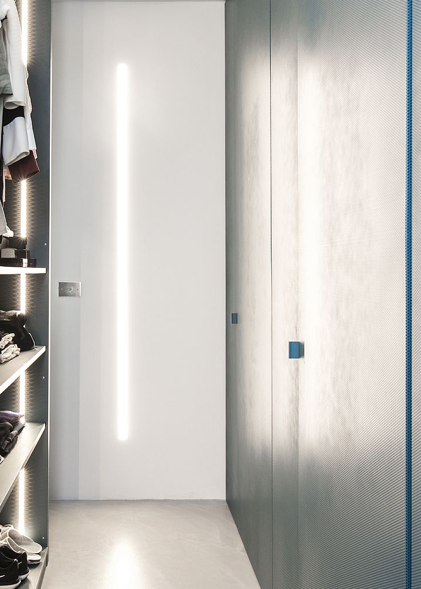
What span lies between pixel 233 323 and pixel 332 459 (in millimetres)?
2068

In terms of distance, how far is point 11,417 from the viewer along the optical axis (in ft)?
9.18

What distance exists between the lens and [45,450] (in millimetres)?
3277

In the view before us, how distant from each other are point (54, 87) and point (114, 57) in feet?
1.16

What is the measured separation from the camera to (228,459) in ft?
13.5

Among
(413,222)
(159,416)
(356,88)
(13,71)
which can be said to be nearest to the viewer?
(413,222)

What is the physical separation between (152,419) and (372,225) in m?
2.86

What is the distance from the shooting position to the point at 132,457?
4.20 m

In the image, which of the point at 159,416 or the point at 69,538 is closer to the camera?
the point at 69,538

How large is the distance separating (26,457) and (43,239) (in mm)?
956

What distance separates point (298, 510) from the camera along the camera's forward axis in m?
2.24

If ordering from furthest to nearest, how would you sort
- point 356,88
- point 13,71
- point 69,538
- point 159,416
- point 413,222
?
point 159,416 → point 69,538 → point 13,71 → point 356,88 → point 413,222

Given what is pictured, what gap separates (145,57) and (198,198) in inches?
31.2

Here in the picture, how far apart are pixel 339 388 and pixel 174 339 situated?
2456mm

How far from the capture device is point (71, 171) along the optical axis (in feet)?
13.4

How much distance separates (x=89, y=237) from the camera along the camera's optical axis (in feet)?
13.5

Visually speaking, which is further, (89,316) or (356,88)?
(89,316)

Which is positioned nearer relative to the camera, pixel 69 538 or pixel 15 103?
pixel 15 103

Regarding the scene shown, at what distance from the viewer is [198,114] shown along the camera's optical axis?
13.6 ft

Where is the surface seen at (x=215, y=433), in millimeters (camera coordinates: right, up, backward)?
(22, -722, -4233)

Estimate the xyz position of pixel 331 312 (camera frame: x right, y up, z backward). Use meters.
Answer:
(0.27, -0.04, -1.84)

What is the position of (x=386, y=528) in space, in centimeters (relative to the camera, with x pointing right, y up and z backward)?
(31, -41, -146)

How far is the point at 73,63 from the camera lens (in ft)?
13.3
